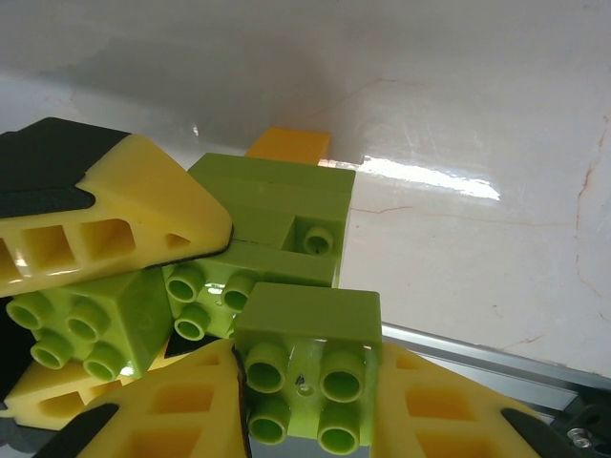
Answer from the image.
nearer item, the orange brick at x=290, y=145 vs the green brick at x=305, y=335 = green brick
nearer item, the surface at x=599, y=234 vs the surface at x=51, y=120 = surface at x=51, y=120
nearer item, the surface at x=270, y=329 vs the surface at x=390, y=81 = surface at x=270, y=329
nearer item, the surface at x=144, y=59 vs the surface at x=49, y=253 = surface at x=49, y=253
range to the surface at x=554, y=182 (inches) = 6.8
